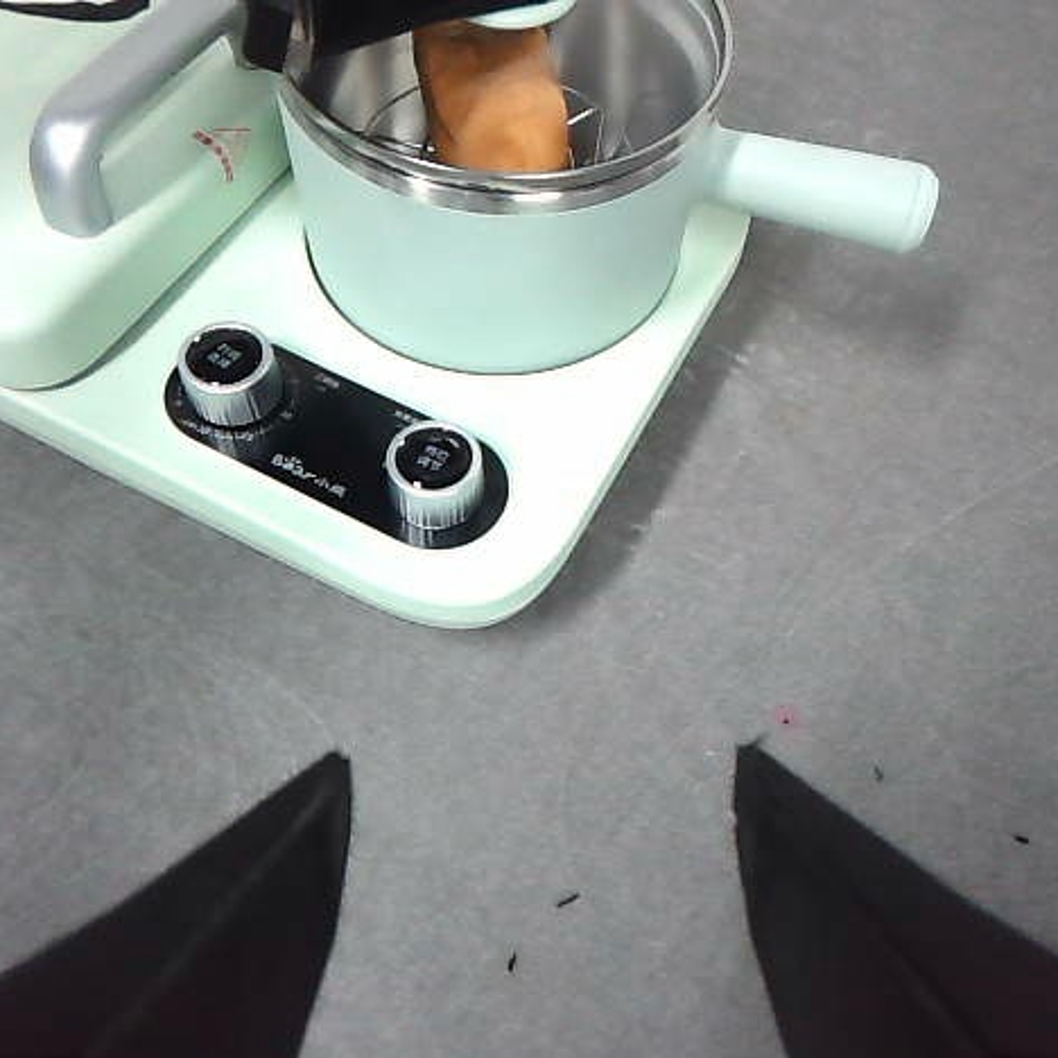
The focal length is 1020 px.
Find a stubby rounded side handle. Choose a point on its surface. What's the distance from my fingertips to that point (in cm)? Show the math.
Where the fingertips would meet: at (548, 783), depth ≈ 12.3 cm
Stubby rounded side handle: at (866, 197), depth ≈ 35.8 cm
Ahead = object depth - fingertip depth = 35.8 - 12.3 = 23.5 cm
Right of the fingertips ≈ 11.3 cm
Down from the fingertips ≈ -14.9 cm
Total distance = √(ahead² + right² + down²) = √(23.5² + 11.3² + (-14.9)²) = 30.0 cm
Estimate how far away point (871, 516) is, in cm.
43.2
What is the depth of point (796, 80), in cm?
57.4
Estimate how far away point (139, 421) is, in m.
0.368
